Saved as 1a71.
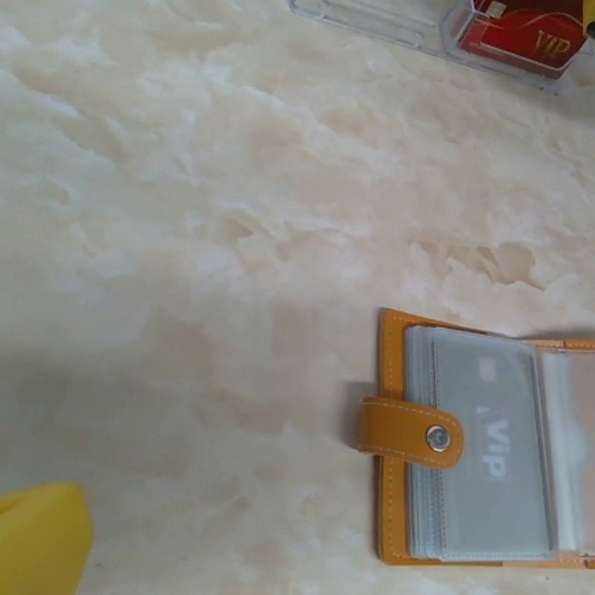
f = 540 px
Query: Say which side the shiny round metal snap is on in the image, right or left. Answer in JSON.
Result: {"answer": "right"}
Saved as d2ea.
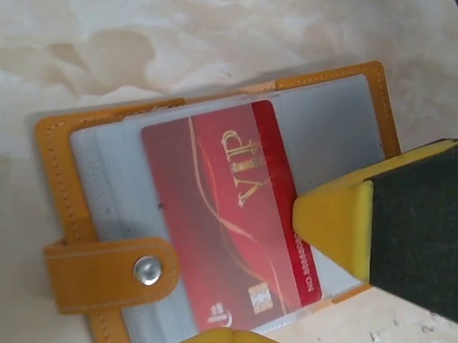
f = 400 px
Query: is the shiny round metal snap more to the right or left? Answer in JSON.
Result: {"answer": "left"}
